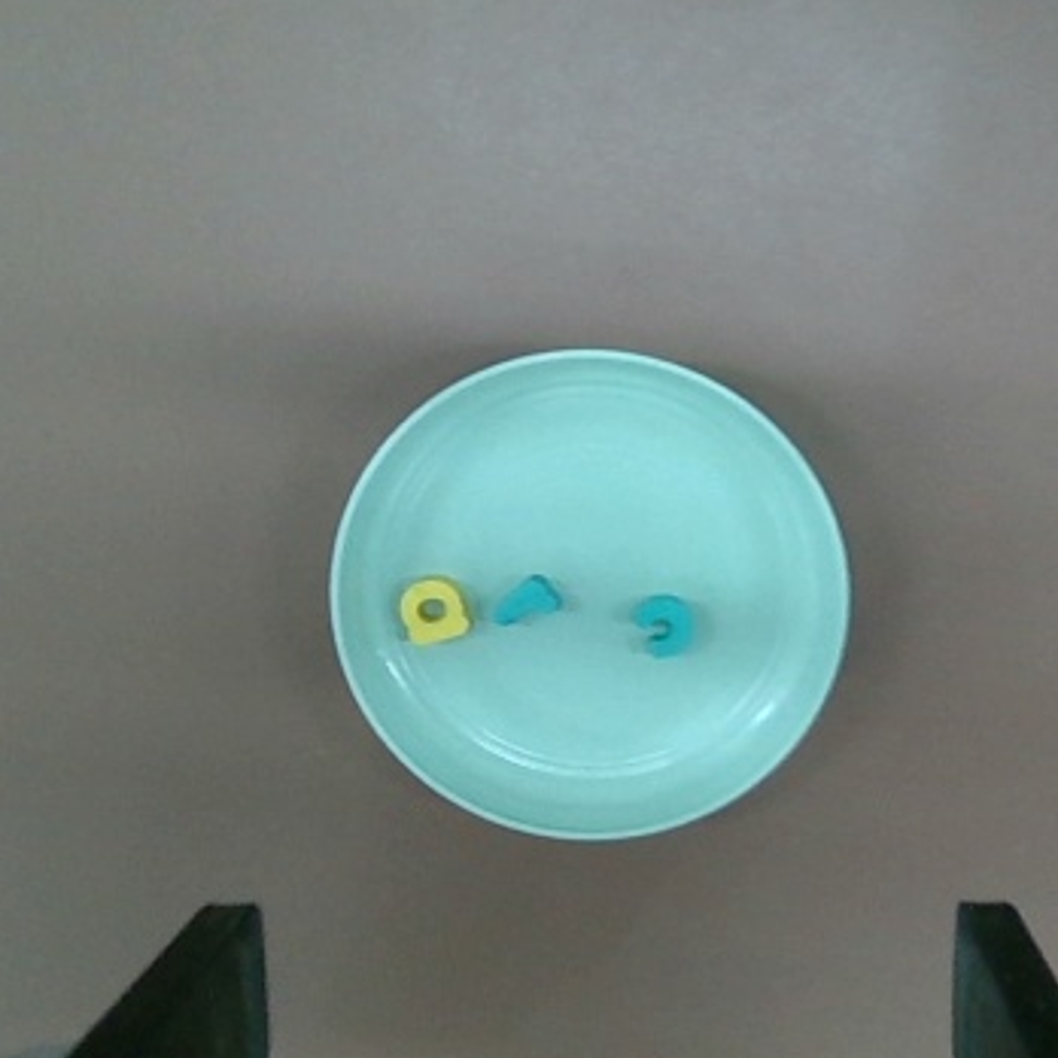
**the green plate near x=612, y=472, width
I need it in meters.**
0.197m.

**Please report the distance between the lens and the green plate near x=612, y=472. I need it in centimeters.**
46.2cm.

